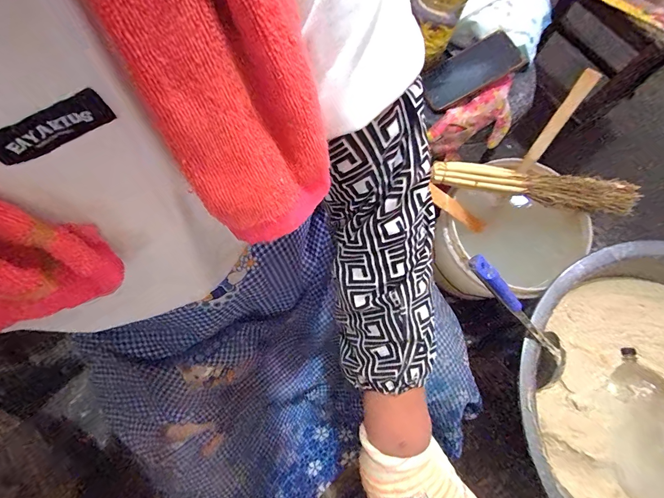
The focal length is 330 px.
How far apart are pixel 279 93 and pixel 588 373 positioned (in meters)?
0.722

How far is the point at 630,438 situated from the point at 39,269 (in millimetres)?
816

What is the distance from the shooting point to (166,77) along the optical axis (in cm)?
12.3

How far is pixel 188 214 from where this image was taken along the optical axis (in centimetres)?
19.5

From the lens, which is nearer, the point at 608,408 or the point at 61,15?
the point at 61,15

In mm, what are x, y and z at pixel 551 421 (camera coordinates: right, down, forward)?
(385, 302, 582)

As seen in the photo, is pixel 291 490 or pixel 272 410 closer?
pixel 272 410

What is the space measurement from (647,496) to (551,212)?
494mm

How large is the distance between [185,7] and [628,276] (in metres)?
0.802

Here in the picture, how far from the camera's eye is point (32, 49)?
0.119 m

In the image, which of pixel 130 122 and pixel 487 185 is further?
pixel 487 185

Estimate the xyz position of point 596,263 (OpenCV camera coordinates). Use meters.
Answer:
(0.452, 0.025, 0.563)

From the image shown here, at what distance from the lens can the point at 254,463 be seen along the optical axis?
0.478 m

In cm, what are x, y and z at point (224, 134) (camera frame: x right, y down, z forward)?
(-4.6, -5.0, 14.3)

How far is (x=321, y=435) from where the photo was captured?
0.588 meters

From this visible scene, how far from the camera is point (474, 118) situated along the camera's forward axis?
21.38 inches

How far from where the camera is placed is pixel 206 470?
17.24 inches

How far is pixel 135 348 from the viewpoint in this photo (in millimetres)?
386

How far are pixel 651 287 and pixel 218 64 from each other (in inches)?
32.39

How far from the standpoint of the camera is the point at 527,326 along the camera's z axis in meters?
0.501

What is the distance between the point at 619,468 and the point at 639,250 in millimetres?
368

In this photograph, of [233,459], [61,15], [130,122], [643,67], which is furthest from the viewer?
[643,67]

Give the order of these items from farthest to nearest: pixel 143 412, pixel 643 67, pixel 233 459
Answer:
1. pixel 643 67
2. pixel 233 459
3. pixel 143 412
